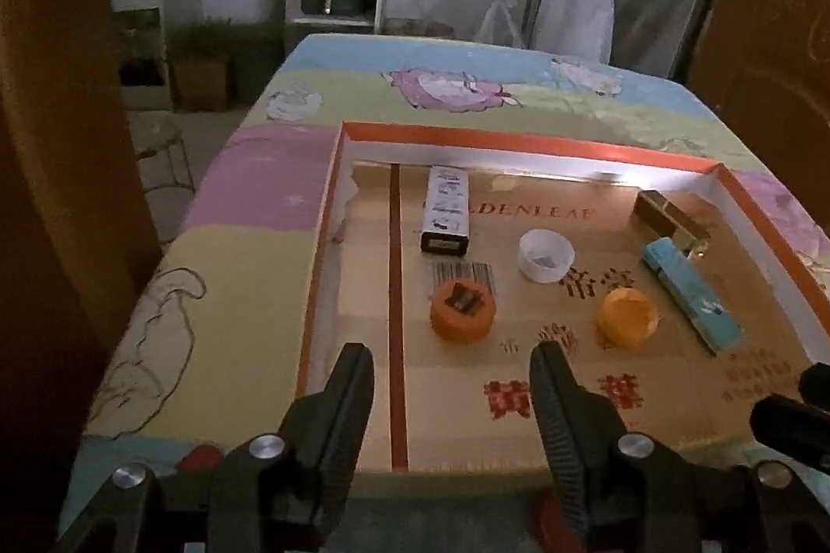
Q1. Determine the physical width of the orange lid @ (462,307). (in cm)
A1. It's about 3.0 cm across.

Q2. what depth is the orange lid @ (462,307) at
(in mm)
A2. 217 mm.

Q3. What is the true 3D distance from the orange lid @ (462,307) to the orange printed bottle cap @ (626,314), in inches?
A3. roughly 3.3 in

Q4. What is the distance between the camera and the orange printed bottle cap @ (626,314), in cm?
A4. 22.8 cm or so.

